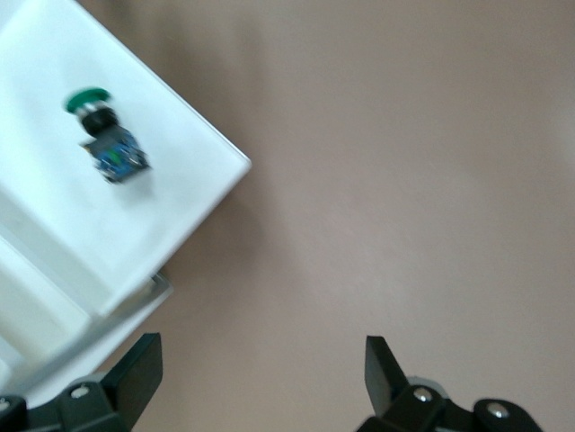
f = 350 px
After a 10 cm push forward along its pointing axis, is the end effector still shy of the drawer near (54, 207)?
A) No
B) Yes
B
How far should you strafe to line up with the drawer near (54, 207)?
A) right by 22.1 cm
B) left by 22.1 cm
B
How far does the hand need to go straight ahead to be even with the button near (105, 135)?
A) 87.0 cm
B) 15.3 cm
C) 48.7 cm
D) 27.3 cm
B
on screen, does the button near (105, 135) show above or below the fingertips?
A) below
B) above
B
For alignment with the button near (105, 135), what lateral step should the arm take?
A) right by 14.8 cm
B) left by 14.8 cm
B
